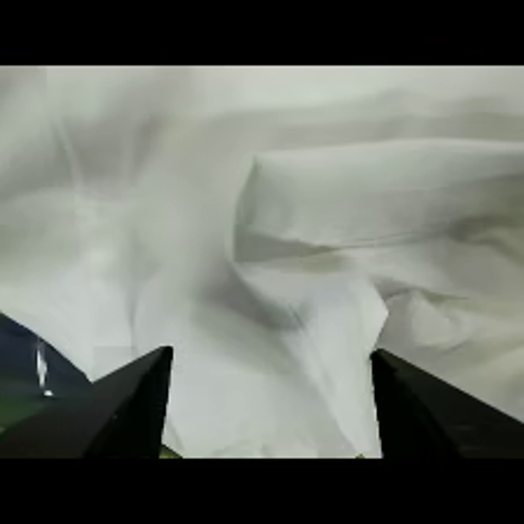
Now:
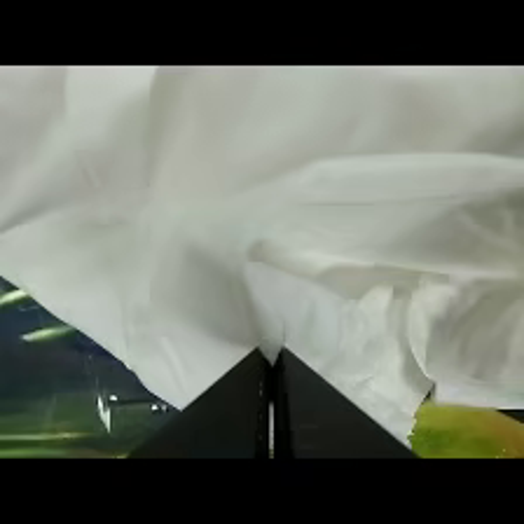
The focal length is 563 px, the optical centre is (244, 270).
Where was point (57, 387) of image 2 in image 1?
out of view
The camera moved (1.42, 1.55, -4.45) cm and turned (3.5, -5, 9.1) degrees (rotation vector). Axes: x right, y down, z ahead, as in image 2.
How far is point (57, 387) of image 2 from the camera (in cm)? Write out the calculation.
Same point in image 1: out of view, so can't triangulate
Estimated depth ≈ 30.8 cm
